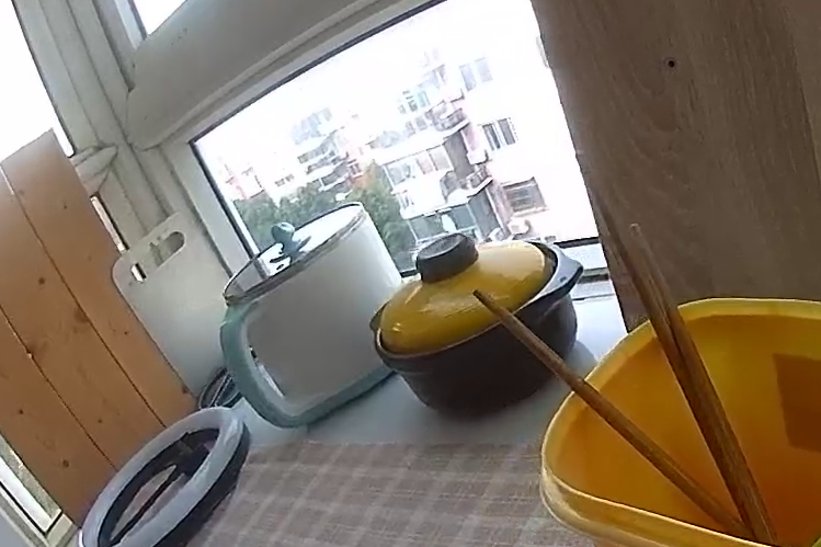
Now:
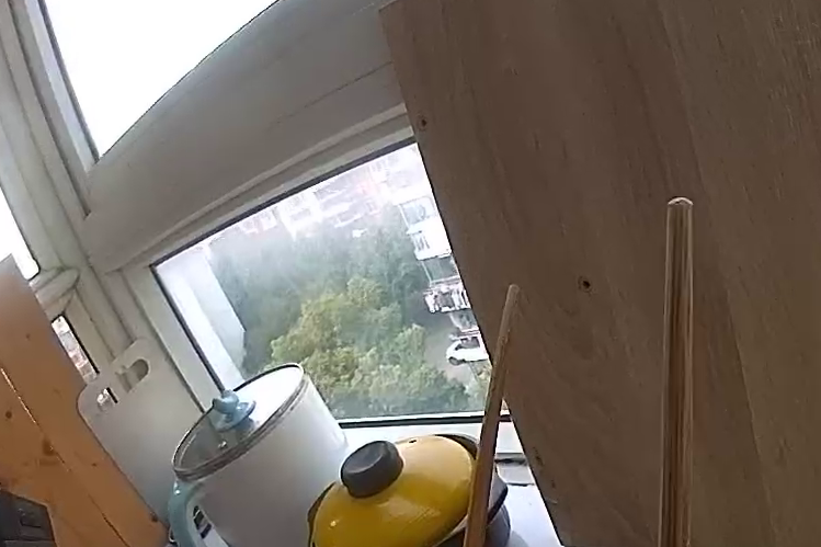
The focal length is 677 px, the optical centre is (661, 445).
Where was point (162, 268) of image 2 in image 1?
[202, 142]
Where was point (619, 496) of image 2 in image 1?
[691, 269]
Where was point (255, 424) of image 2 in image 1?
[313, 246]
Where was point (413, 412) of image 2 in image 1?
hidden
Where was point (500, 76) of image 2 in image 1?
out of view
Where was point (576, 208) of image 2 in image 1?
out of view
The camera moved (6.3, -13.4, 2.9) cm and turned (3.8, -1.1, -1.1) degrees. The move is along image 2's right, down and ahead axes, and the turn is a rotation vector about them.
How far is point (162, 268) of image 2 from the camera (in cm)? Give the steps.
Same point in image 1: (202, 142)
Lens distortion: too large to triangulate
Depth ~ 67.6 cm
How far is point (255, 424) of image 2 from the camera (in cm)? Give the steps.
Same point in image 1: (313, 246)
Lens distortion: too large to triangulate
Depth ~ 52.5 cm
